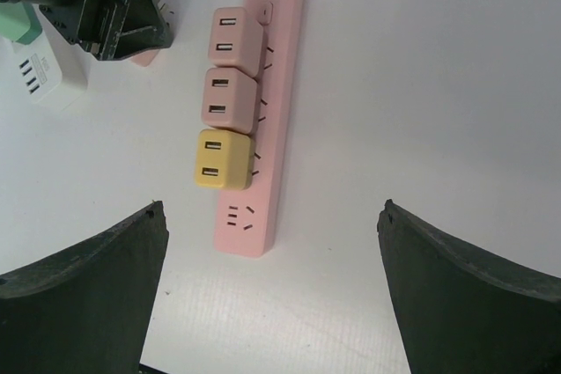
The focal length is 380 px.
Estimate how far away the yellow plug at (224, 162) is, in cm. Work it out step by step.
True span ≈ 3.9 cm
Opposite edges: (222, 188), (228, 130)
Span in the image = sqrt((228 - 222)^2 + (188 - 130)^2) = 58 px
Distance from the camera = focal length * true span / span in the image = 380 * 3.9 / 58 = 25.6 cm
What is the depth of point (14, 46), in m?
0.380
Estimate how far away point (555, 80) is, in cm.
26.0
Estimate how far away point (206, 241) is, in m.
0.333
